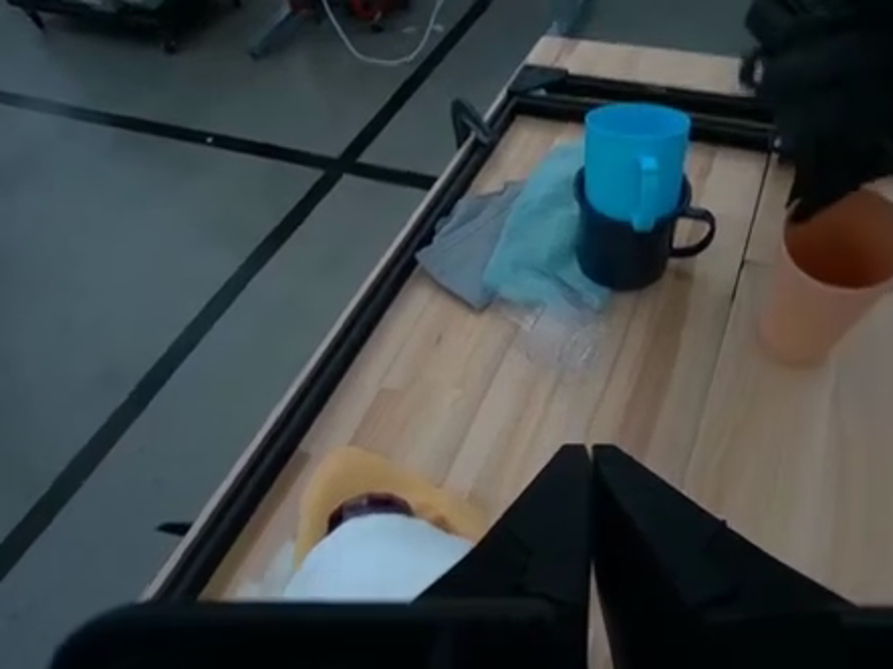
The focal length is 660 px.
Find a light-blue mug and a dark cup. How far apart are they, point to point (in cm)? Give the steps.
Light-blue mug: pixel (638, 131), depth ≈ 54.4 cm
Dark cup: pixel (623, 254), depth ≈ 57.6 cm
Offset across the image ≈ 9.8 cm
Depth offset = 57.6 - 54.4 = 3.2 cm
Distance = √(offset across the image² + depth offset²) = √(9.8² + 3.2²) = 10.3 cm
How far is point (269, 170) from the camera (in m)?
2.26
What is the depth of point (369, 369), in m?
0.59
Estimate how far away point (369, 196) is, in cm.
212.1
